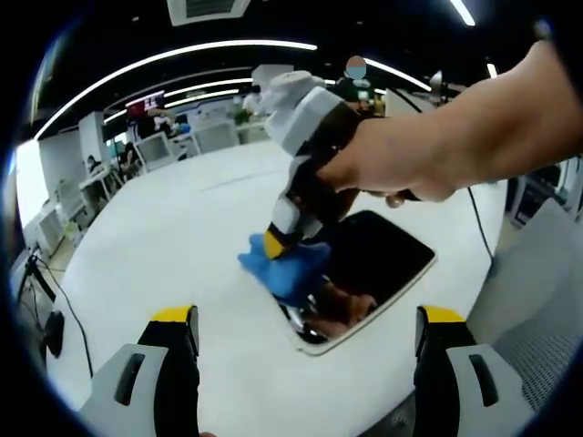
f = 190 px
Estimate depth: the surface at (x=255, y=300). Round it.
0.20 m
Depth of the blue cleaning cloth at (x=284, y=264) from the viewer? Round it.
0.20 m
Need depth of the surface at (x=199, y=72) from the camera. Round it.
3.34 m
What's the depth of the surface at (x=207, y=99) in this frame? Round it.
4.15 m
